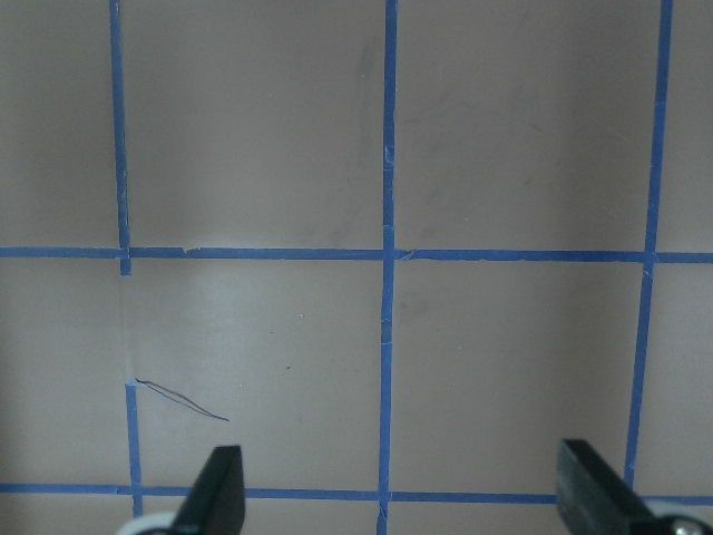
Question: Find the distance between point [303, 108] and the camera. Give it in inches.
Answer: It's roughly 18.2 inches from the lens.

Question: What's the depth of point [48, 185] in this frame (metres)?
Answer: That's 0.478 metres.

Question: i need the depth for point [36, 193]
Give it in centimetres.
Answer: 47.9 centimetres or so.

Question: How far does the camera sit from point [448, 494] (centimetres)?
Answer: It's about 51.0 centimetres away.

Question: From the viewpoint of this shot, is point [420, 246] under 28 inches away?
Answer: Yes

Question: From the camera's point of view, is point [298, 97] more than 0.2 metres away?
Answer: Yes

